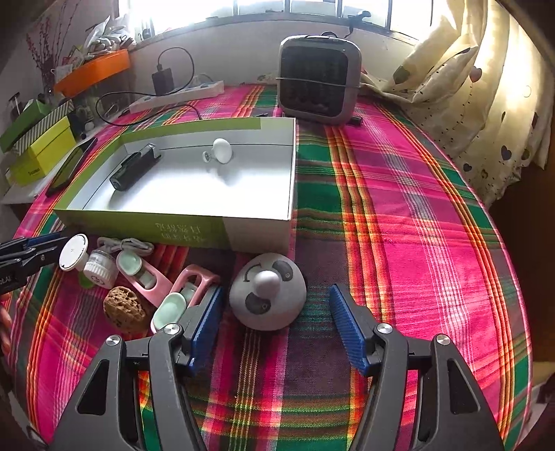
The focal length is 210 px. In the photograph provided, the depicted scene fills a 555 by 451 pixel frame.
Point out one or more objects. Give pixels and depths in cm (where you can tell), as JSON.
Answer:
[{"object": "shallow green-and-white box", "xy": [256, 239], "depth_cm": 12.7}, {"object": "orange tray", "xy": [94, 71]}, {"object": "curtain", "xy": [486, 87]}, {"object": "small grey heater", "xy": [318, 79], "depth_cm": 22.4}, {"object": "walnut", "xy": [124, 307], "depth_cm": 9.1}, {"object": "white round disc", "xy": [74, 256]}]

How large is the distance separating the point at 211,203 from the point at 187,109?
300 mm

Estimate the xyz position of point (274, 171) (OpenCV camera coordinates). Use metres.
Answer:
(-0.001, -0.057, 0.195)

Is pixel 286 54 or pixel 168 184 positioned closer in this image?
pixel 168 184

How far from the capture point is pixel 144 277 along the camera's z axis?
112mm

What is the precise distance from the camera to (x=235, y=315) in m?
0.108

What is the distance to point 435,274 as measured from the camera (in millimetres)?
128

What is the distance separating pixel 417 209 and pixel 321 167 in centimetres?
10.5

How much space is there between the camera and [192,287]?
0.107m

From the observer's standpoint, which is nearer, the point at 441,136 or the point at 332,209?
the point at 332,209

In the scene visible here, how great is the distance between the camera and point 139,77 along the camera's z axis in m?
0.457

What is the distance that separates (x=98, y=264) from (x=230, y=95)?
1.432 ft

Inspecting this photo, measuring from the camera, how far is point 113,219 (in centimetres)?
12.7

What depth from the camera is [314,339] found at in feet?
0.352

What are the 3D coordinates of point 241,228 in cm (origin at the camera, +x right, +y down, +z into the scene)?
(-1.9, -0.2, 12.0)

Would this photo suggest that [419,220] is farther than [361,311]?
Yes

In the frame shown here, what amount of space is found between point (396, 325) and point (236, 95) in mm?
479

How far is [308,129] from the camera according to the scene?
0.854ft
